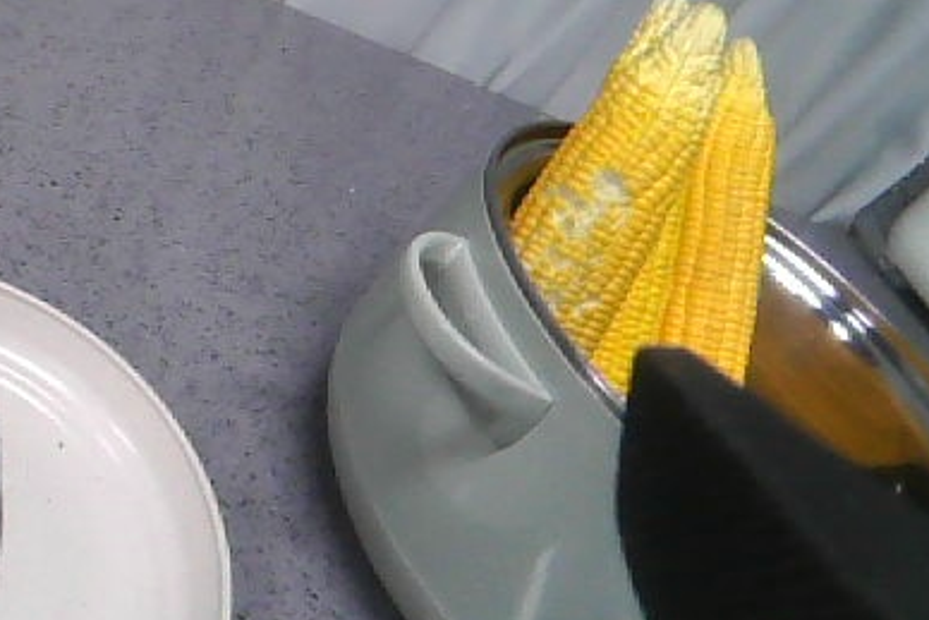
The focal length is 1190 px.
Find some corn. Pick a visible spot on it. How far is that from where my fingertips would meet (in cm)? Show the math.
Where the fingertips would meet: at (311, 434), depth ≈ 12.0 cm
Corn: at (587, 223), depth ≈ 42.3 cm
Ahead = object depth − fingertip depth = 42.3 − 12.0 = 30.3 cm
Right of the fingertips ≈ 9.9 cm
Down from the fingertips ≈ 0.1 cm
Straight-line distance = √(ahead² + right² + down²) = √(30.3² + 9.9² + 0.1²) = 31.9 cm
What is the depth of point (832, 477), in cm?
9.2
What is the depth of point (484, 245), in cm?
40.6
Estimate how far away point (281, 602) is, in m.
0.414
